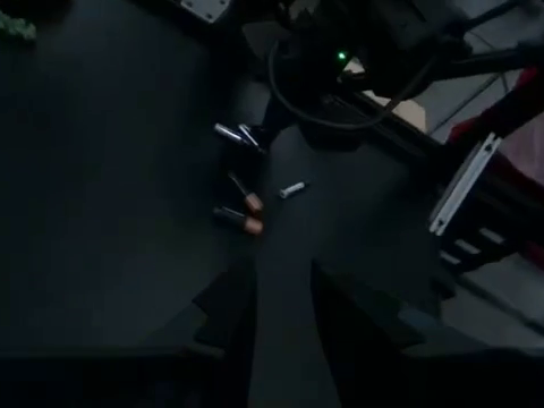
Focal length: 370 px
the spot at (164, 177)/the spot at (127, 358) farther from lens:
the spot at (164, 177)
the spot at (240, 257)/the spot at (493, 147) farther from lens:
the spot at (493, 147)
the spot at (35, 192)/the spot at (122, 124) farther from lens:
the spot at (122, 124)
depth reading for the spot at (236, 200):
382 millimetres
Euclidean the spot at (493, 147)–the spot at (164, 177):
437 millimetres
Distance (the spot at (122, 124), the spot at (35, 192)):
113 millimetres
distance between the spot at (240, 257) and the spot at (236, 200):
65 millimetres
